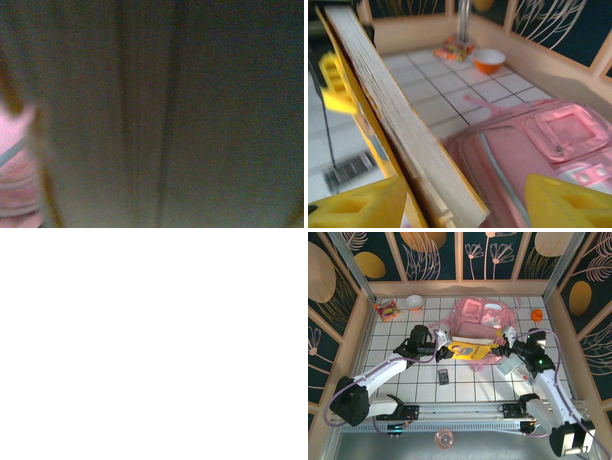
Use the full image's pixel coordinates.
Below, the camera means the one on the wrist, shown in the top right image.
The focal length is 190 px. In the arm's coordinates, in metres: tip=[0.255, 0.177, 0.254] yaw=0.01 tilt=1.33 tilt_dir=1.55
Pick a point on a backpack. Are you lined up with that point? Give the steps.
Backpack: at (536, 142)
Spot straight below the gripper: (459, 206)
Gap right in the picture ≈ 0.165 m
Gap up in the picture ≈ 0.193 m
Picture right, in the arm's axes = (cos(yaw), sin(yaw)) = (cos(0.01), sin(0.01)) = (1.000, 0.010)
Picture up, in the arm's axes = (-sin(yaw), cos(yaw)) = (-0.010, 1.000)
Move = gap right * picture right + gap up * picture up = 0.165 * (1.000, 0.010) + 0.193 * (-0.010, 1.000) = (0.163, 0.195) m
Target = tip + move = (0.255, 0.177) + (0.163, 0.195) = (0.418, 0.372) m
Distance to move = sqrt(0.163^2 + 0.195^2) = 0.254 m
Lined up (within 0.02 m)? 0.254 >= 0.02, so no
